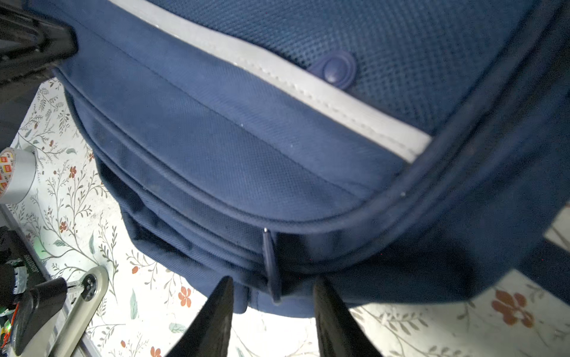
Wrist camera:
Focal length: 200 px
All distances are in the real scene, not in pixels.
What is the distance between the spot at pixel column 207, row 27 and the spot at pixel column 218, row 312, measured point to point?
approx. 10.2 centimeters
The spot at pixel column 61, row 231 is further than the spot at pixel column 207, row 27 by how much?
approx. 21.4 centimeters
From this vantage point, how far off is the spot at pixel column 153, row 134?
approx. 10.0 centimeters
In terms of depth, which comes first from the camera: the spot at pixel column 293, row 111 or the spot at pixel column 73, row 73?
the spot at pixel column 293, row 111
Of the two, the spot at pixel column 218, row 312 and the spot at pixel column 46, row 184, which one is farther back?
the spot at pixel column 46, row 184
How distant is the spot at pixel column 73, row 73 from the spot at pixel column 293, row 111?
approx. 14.9 centimeters
